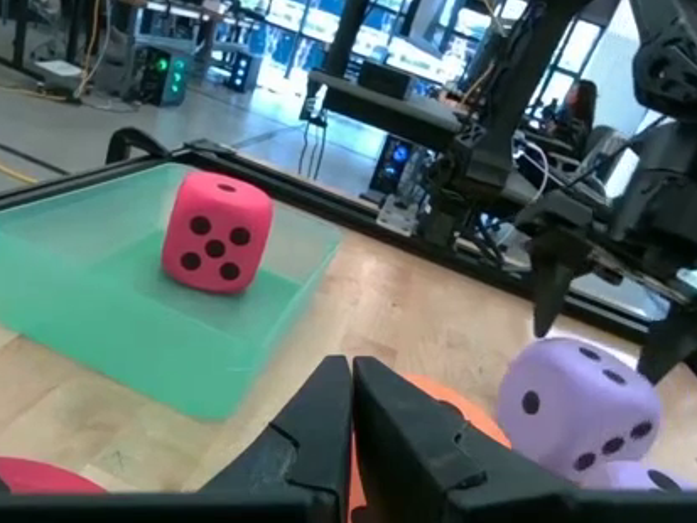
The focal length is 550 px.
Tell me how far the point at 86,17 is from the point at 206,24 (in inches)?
35.32

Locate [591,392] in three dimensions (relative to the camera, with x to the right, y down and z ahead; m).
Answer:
(0.161, 0.088, 0.376)

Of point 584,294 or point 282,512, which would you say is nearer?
point 282,512

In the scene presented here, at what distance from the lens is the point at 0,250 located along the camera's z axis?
0.993ft

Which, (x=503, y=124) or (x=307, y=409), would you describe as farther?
(x=503, y=124)

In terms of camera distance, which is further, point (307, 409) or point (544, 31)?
point (544, 31)

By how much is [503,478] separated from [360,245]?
2.252 ft

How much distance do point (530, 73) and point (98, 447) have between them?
620 mm

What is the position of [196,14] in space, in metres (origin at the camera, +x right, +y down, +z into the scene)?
(-1.183, -1.915, 4.187)

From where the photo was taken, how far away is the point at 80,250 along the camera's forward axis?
0.41m

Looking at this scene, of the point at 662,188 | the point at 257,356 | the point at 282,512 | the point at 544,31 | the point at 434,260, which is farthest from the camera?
the point at 434,260

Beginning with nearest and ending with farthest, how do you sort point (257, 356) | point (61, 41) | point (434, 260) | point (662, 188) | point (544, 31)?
point (257, 356) → point (662, 188) → point (544, 31) → point (434, 260) → point (61, 41)

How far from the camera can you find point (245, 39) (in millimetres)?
4288

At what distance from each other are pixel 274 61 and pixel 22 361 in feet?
14.24

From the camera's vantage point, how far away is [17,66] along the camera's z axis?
377.8 centimetres

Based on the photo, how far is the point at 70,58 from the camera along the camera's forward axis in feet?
13.34

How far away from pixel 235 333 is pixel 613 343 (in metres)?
0.56

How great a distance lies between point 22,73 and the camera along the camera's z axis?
3816 millimetres

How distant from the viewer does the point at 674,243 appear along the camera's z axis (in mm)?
400

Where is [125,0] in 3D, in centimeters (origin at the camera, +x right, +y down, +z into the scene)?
(-163.2, -190.6, 389.7)

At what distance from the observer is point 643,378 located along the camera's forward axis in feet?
1.31

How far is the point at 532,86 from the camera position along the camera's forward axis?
26.92 inches

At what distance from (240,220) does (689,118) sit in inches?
13.72
